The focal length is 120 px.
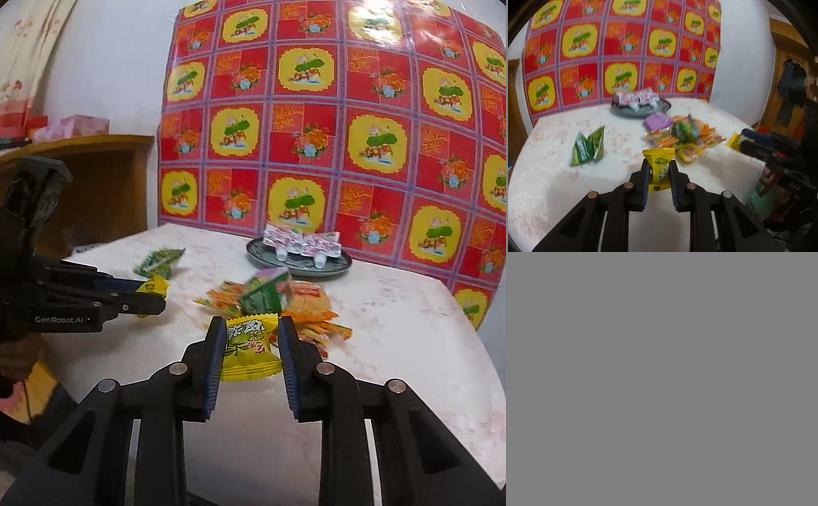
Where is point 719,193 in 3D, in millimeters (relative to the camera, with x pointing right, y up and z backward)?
(81, -82, -127)

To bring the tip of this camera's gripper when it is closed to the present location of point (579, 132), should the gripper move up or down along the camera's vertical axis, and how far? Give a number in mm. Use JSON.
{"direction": "up", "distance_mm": 33}

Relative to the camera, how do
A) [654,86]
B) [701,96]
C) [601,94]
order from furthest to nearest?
[701,96], [654,86], [601,94]

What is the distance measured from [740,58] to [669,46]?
64.9 centimetres

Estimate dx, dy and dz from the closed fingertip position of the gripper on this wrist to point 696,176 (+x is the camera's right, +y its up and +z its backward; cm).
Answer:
(5.5, -2.8, -2.4)

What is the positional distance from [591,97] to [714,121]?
39.7cm

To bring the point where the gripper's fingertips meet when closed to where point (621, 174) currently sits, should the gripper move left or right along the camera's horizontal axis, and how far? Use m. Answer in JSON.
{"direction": "left", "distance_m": 0.049}

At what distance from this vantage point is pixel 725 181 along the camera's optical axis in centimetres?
14.6

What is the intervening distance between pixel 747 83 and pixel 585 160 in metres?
1.276

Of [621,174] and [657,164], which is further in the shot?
[621,174]

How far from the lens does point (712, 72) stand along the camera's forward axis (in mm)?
539

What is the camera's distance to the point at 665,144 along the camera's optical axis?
179 mm

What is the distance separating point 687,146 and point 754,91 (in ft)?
4.888

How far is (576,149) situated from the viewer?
0.139m

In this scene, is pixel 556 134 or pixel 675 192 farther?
pixel 556 134

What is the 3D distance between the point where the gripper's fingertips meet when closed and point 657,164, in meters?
0.023

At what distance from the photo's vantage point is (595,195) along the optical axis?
0.063 meters

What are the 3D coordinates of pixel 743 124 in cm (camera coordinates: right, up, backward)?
(27.4, 2.6, -30.9)

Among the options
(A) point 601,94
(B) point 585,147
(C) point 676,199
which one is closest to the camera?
(C) point 676,199

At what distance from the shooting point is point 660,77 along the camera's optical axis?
42.8 centimetres

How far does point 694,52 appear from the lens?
1.397ft

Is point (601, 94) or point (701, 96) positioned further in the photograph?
point (701, 96)

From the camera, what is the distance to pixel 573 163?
0.135 metres

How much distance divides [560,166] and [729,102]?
1016 mm

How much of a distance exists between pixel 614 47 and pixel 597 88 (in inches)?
5.76

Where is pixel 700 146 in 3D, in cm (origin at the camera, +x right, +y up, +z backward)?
(7.2, -2.4, -19.2)

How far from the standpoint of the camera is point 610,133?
0.221 metres
